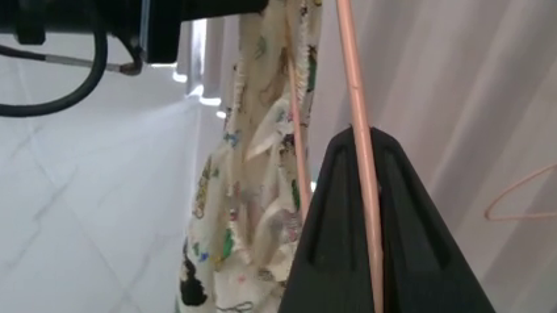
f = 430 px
Q1. Compared with pixel (41, 195), is pixel (146, 120) closer to the camera?
A1. no

Q2. Is it pixel (204, 87) or pixel (74, 303) that's farther from the camera?
A2. pixel (204, 87)

Q3. Estimate the camera's range to pixel (150, 179).
A3. 1.66 metres

Q4. Compute the depth of pixel (172, 90) in camera coordinates.
A4. 2.13 metres

Q5. From where this photo was taken, how far away is pixel (543, 157)?
A5. 0.99 metres

Q6. How far would I have to move to get from pixel (146, 120) to pixel (543, 157) in a straight line?
A6. 1.55 metres

Q7. Can you measure pixel (41, 195) to pixel (172, 90)?
A7. 0.81 metres

